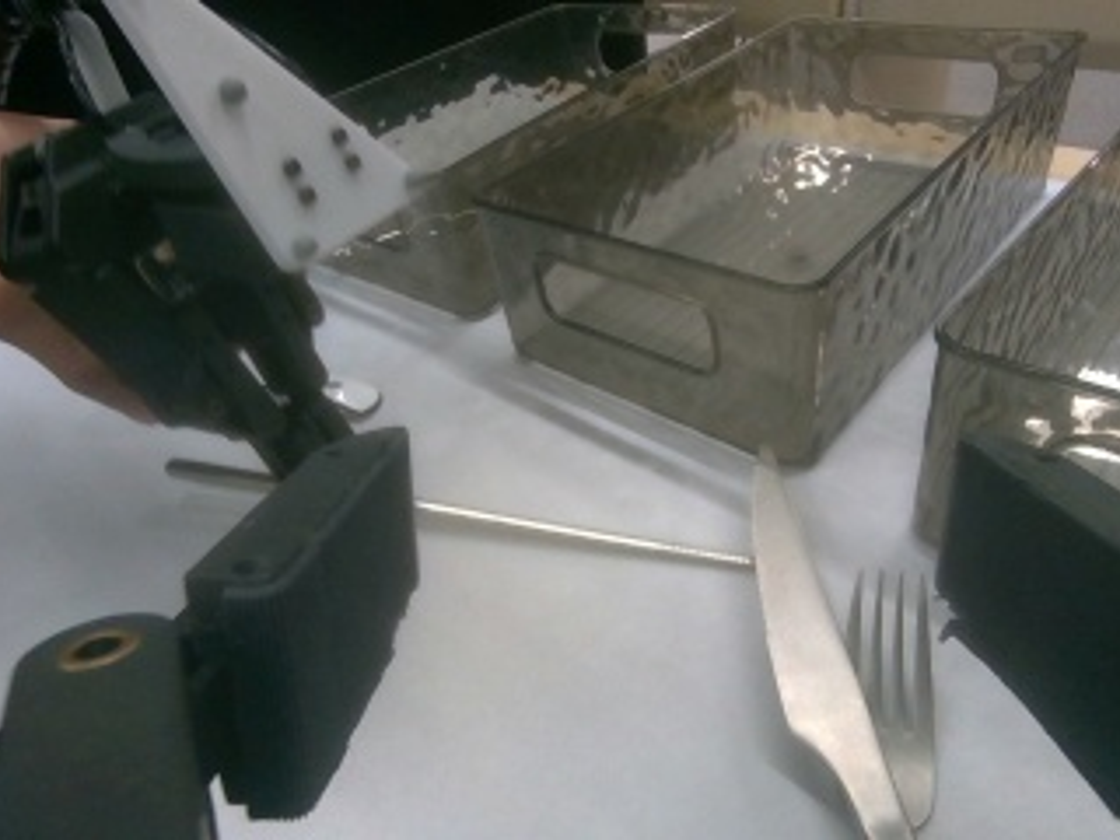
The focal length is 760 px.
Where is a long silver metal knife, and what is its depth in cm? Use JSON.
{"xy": [824, 698], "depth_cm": 19.2}
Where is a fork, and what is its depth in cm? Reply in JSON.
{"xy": [890, 652], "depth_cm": 21.4}
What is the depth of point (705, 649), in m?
0.222
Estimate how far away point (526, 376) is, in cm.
33.7
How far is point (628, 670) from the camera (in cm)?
22.1
